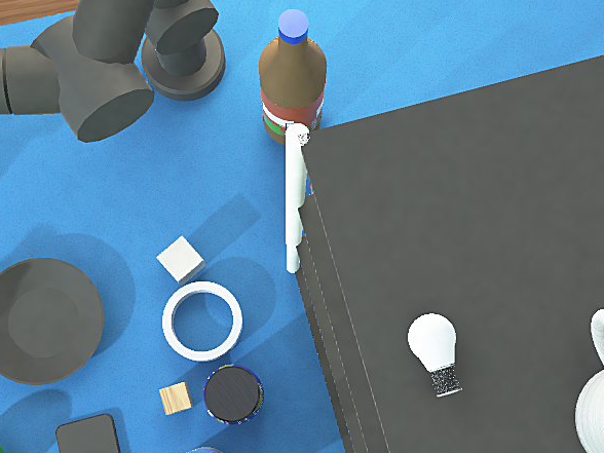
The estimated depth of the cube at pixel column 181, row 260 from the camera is 1.120 m.
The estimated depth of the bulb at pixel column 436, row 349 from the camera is 0.552 m.
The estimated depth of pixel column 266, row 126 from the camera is 1.173 m.
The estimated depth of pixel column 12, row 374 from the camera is 1.111 m.
